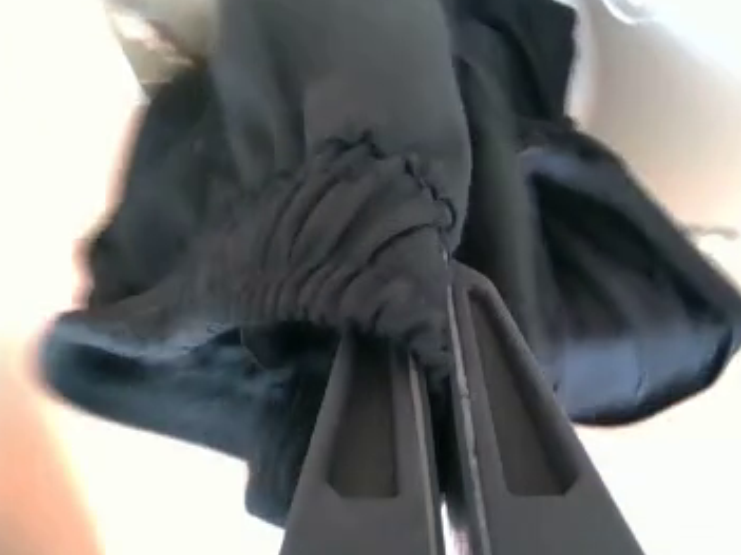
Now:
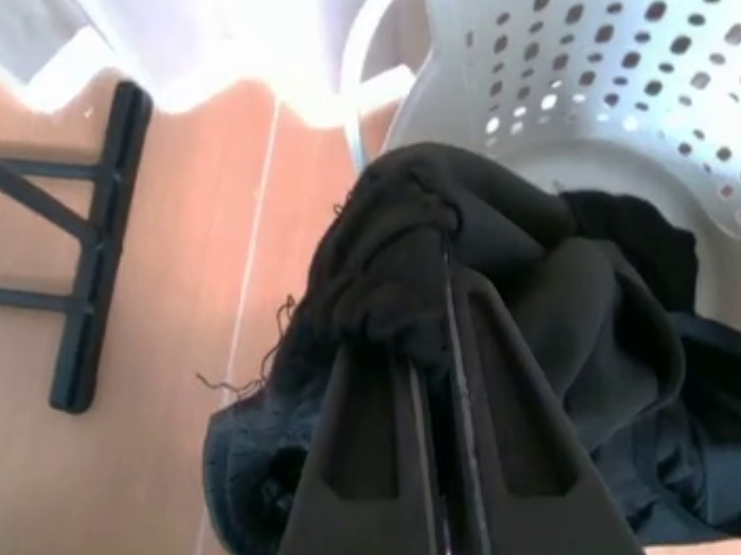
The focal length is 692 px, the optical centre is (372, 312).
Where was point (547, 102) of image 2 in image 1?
out of view
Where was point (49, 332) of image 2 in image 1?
out of view
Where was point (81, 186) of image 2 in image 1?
out of view
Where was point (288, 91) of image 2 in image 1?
out of view
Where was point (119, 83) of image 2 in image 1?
out of view
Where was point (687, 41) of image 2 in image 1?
out of view
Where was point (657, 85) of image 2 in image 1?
out of view
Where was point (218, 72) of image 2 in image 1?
out of view
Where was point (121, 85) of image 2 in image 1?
out of view
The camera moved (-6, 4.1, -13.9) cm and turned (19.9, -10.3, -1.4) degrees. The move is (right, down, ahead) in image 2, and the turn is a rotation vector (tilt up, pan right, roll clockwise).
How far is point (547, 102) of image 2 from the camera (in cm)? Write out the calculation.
In image 1: out of view, so can't triangulate
Depth by eye ≈ 69.5 cm
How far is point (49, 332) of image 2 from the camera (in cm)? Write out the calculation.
In image 1: out of view, so can't triangulate
Depth by eye ≈ 81.2 cm
